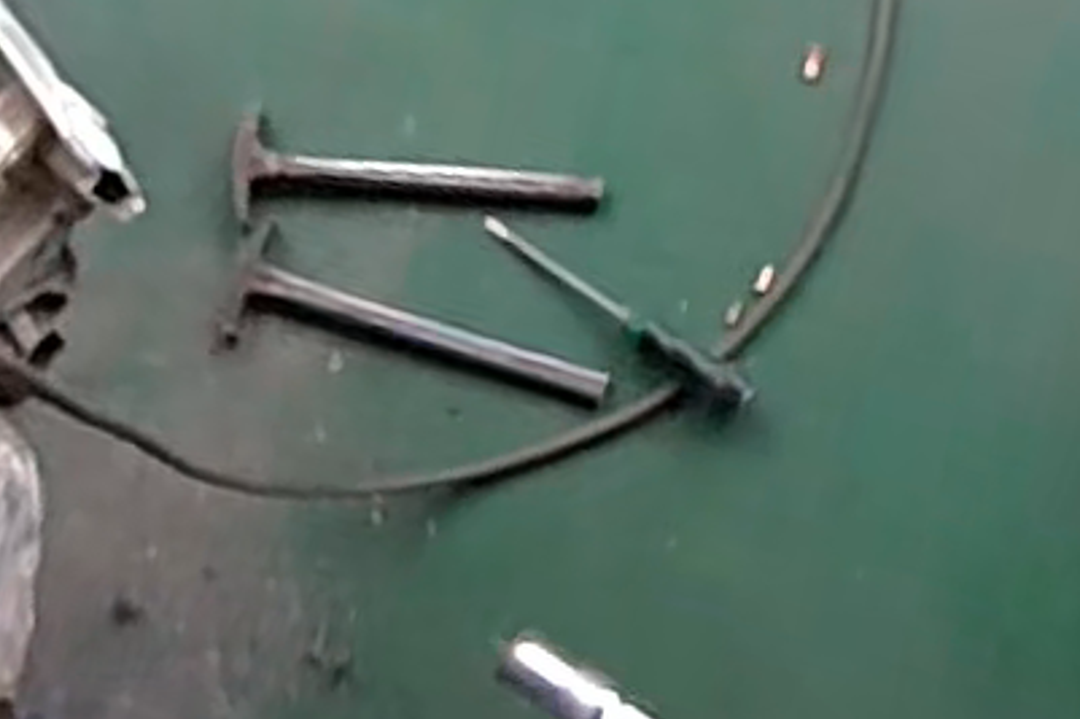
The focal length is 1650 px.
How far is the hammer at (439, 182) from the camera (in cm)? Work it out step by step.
Edge pixels: (230, 189), (604, 182)
Real size across the view ≈ 30.7 cm
Size in the image = √((604 − 230)² + (189 − 182)²) = 374 px
Distance = focal length × real size ÷ size in the image = 1650 × 30.7 ÷ 374 = 135.4 cm
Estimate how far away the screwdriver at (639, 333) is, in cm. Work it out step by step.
Edge pixels: (481, 225), (751, 399)
Real size across the view ≈ 25.3 cm
Size in the image = √((751 − 481)² + (399 − 225)²) = 321 px
Distance = focal length × real size ÷ size in the image = 1650 × 25.3 ÷ 321 = 130.0 cm
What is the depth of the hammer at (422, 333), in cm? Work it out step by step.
Edge pixels: (239, 255), (598, 410)
Real size across the view ≈ 31.4 cm
Size in the image = √((598 − 239)² + (410 − 255)²) = 391 px
Distance = focal length × real size ÷ size in the image = 1650 × 31.4 ÷ 391 = 132.5 cm
